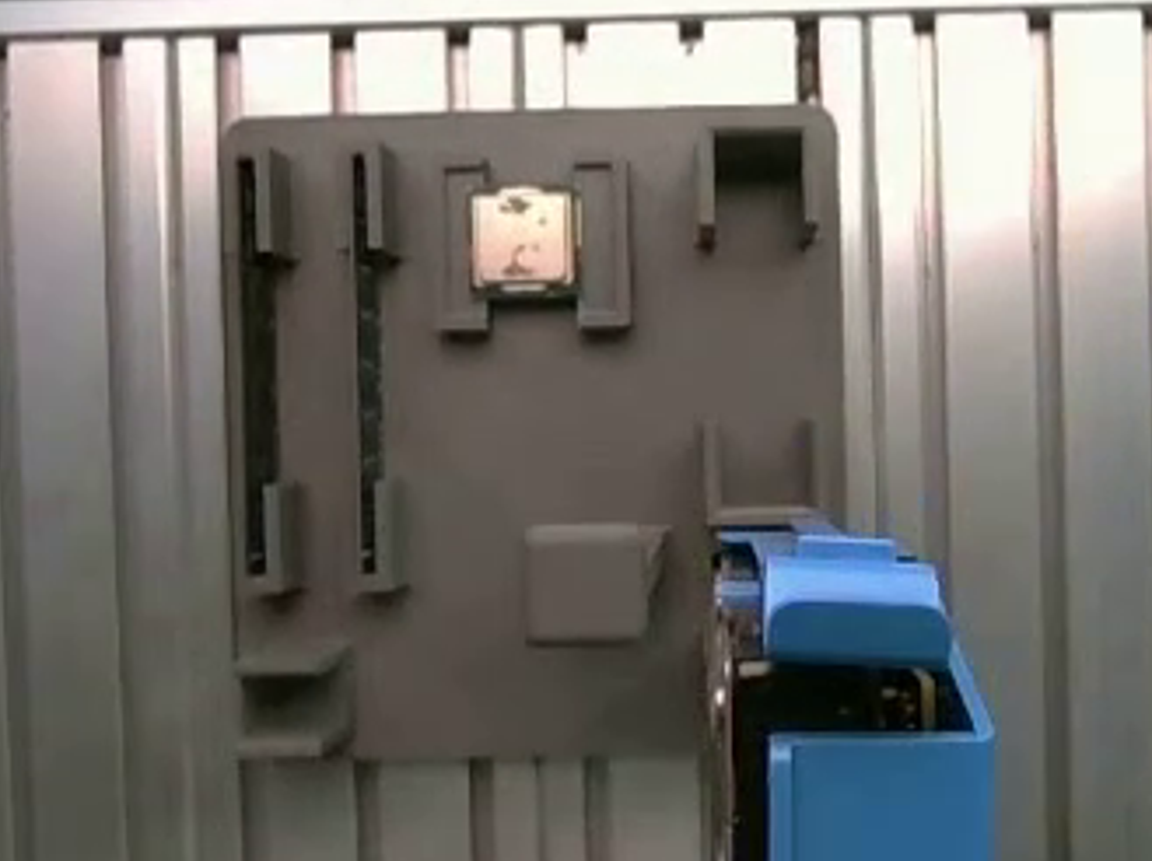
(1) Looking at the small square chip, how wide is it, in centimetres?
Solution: Approximately 3.5 centimetres
